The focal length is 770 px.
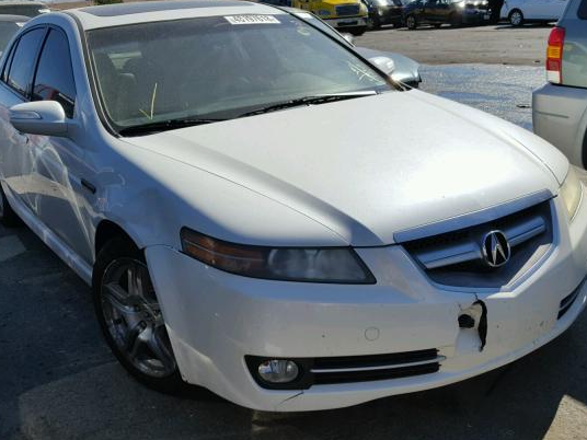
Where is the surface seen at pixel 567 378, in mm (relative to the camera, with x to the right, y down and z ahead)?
(1143, 659, 3209)

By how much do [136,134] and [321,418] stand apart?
150cm

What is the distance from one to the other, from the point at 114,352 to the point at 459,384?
150cm

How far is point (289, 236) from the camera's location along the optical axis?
2614 millimetres

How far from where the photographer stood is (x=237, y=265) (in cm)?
262

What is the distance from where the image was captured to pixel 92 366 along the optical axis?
357 centimetres

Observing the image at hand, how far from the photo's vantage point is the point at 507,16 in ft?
84.5

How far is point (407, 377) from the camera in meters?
2.69

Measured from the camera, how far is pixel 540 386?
3.15 m

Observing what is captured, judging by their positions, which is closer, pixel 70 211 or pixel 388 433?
pixel 388 433

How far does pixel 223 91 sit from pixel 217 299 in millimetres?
1526

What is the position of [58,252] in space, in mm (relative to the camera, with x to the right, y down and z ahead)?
(-1284, 177, 4182)

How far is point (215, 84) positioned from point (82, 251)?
1.07 metres

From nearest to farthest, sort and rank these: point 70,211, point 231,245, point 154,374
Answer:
point 231,245
point 154,374
point 70,211

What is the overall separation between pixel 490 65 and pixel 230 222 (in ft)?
37.4

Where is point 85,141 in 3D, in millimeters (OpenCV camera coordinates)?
(-958, -361, 3529)

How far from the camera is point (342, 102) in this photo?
388 centimetres

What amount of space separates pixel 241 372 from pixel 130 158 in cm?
108

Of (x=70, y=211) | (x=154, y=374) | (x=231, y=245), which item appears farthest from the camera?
(x=70, y=211)

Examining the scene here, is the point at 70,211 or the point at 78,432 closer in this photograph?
the point at 78,432

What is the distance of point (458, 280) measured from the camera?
2.65 m

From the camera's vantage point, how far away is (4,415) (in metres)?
3.20

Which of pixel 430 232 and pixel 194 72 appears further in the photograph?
pixel 194 72
